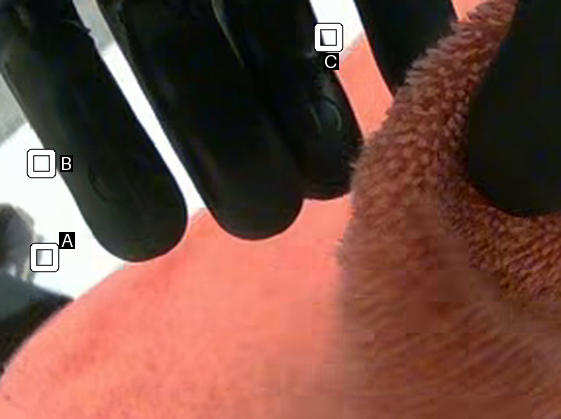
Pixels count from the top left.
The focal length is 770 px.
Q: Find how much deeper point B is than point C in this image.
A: Seen from the camera, point B lies further off than point C by about 12.7 centimeters.
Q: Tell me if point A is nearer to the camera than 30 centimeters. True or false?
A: False
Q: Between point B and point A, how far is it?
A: The estimated distance from point B to point A is 14.2 centimeters.
